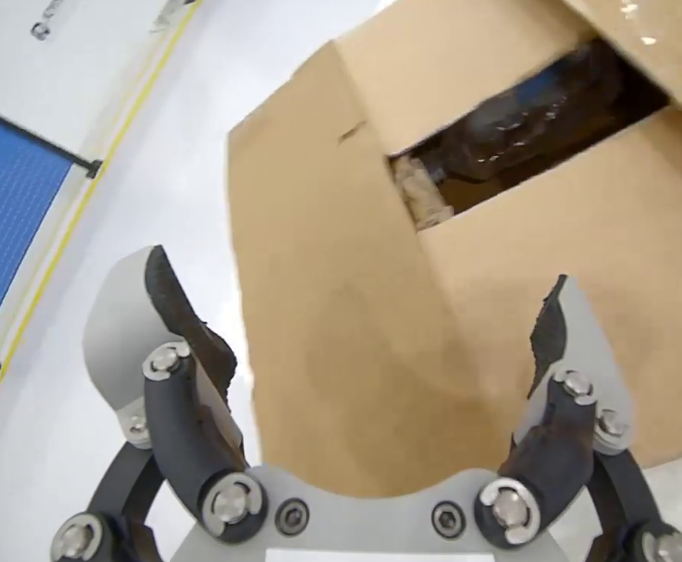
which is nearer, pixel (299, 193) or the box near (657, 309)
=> box near (657, 309)
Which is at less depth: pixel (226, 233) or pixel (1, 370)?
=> pixel (226, 233)
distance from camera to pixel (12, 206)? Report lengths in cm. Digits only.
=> 210.4
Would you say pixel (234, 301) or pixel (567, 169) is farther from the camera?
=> pixel (234, 301)
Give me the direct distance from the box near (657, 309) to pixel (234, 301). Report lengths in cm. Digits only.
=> 135.1
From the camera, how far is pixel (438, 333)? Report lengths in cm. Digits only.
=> 16.5
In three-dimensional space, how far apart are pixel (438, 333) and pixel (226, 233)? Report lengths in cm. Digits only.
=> 146.3
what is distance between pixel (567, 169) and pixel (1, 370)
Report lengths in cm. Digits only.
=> 304.9
